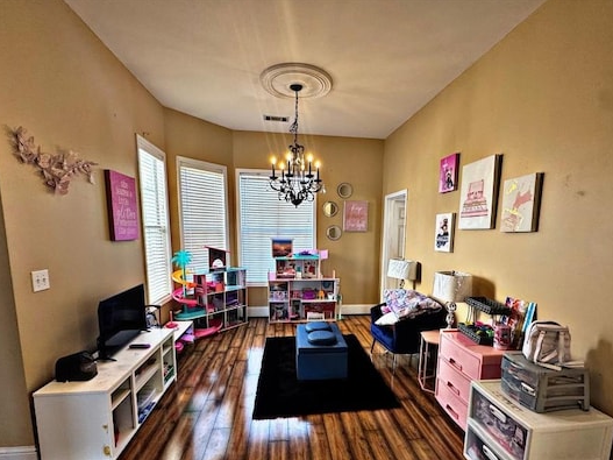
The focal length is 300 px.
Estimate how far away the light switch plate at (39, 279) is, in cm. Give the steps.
Edges: (39, 269), (41, 291)
Physical size ≈ 13.2 cm
Apparent size = √((41 − 39)² + (291 − 269)²) = 22 px
Distance from the camera = focal length × physical size ÷ apparent size = 300 × 13.2 ÷ 22 = 180.0 cm
